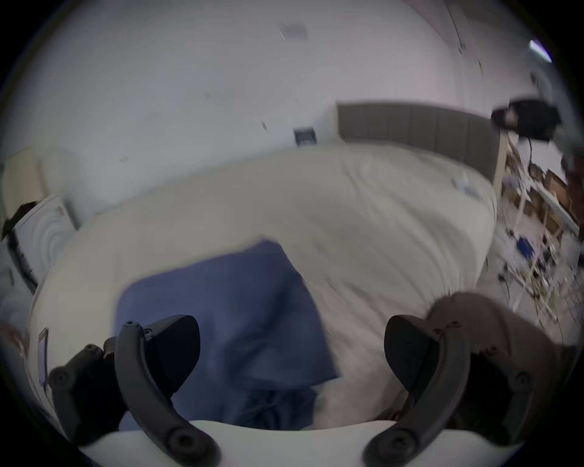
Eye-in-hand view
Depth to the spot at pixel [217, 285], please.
Its depth is about 200 millimeters.
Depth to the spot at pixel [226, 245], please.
Its depth is about 266 millimeters.
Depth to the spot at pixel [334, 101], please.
Its depth is about 1118 millimeters.
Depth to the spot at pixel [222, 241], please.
Its depth is about 274 millimeters.
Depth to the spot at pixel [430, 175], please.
Its depth is about 523 millimeters.
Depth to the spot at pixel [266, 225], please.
Its depth is about 306 millimeters.
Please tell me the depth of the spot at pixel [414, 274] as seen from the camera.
Looks like 208 millimeters.
